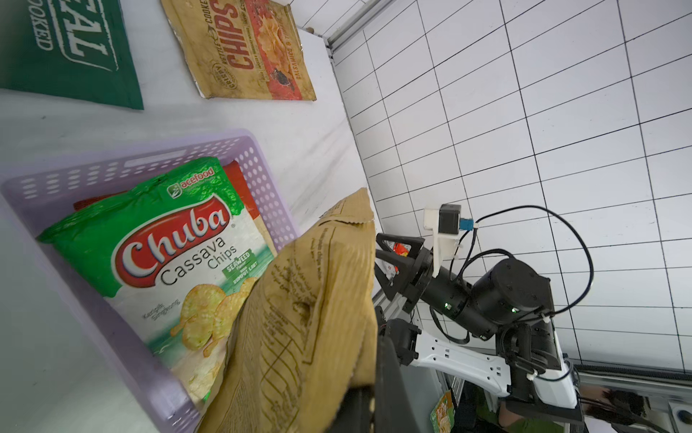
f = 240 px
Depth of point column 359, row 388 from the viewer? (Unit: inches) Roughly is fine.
It's about 3 inches away.
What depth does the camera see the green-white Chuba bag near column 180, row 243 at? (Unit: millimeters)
306 millimeters, roughly.
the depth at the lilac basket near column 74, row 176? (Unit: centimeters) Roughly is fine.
About 24 centimeters from the camera.
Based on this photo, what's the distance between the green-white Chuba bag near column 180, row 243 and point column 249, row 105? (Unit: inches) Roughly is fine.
Just about 12 inches.
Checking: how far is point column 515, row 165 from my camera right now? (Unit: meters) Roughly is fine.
Estimated at 0.59 meters.
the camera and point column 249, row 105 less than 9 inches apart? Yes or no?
no
